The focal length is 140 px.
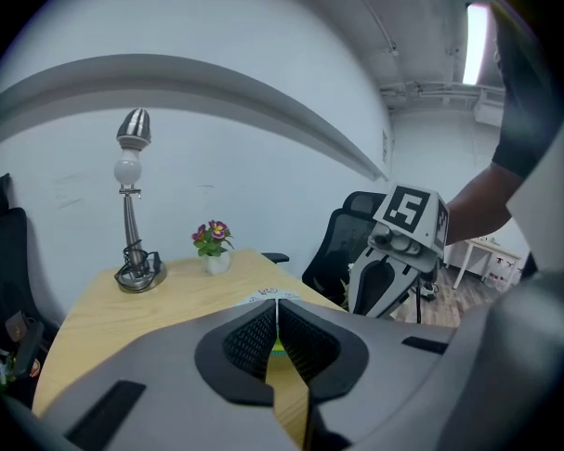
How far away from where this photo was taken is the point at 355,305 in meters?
0.169

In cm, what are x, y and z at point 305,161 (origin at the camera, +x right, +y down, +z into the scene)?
(17.5, -47.6, 99.6)

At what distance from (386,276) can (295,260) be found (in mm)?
1022

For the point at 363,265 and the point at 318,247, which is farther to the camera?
the point at 318,247

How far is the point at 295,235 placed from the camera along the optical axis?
1.096 metres

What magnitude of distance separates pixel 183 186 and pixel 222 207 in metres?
0.213

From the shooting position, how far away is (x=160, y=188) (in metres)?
0.467

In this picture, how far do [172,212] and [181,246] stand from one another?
0.164m

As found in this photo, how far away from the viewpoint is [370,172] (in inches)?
78.80

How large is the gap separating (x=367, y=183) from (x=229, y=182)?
2119mm

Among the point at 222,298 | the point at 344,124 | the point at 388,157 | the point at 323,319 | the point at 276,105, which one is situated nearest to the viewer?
the point at 323,319

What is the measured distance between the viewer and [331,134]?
1021 millimetres

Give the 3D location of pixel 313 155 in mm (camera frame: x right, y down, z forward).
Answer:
(254, -560, 1046)

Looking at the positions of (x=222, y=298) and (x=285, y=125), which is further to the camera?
(x=285, y=125)

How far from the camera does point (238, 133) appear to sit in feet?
2.086

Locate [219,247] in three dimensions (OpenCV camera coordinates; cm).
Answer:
(-16.8, 5.9, 35.5)

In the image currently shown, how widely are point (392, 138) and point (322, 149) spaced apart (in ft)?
8.834

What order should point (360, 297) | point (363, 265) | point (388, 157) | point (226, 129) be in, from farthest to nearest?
point (388, 157)
point (226, 129)
point (363, 265)
point (360, 297)

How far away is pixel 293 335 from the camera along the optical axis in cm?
8.0

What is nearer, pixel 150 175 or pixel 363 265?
pixel 363 265

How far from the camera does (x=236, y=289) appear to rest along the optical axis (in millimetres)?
322

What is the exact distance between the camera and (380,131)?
1.758 meters

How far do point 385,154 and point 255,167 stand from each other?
2.558 m
